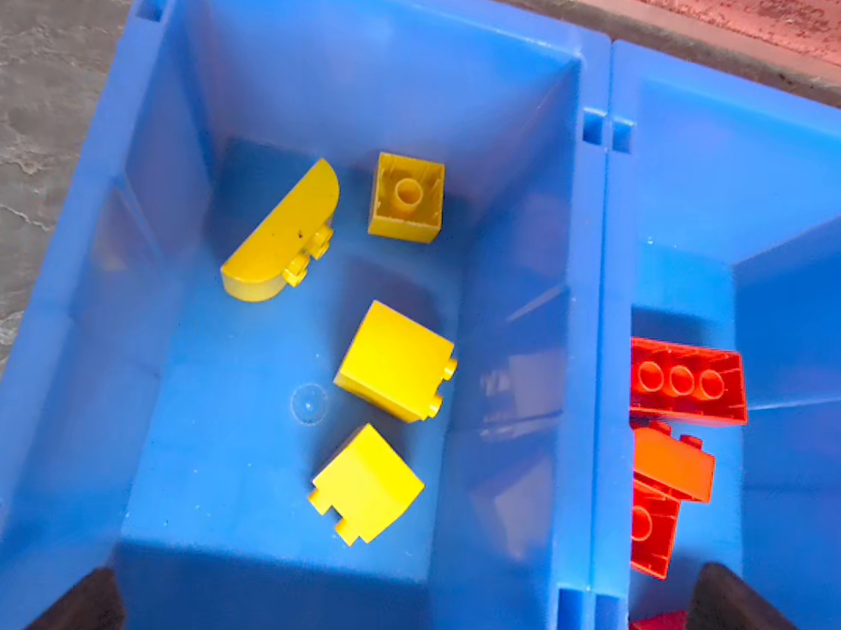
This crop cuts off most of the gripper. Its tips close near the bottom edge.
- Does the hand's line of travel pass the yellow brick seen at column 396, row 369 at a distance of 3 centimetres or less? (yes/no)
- No
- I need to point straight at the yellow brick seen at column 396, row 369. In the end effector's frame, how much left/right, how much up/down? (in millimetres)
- Left: 1 millimetre, then down: 51 millimetres
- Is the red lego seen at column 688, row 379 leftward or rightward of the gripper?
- Right
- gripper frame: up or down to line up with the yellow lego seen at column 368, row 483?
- Down
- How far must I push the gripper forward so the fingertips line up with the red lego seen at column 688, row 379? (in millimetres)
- 159 millimetres
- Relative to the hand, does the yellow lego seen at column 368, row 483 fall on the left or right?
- Left
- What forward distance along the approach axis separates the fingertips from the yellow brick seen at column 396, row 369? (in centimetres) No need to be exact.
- 13 centimetres
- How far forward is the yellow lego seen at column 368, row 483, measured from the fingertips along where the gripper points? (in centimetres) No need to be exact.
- 10 centimetres
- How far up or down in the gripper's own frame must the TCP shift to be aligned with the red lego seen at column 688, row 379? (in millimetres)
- Down: 77 millimetres
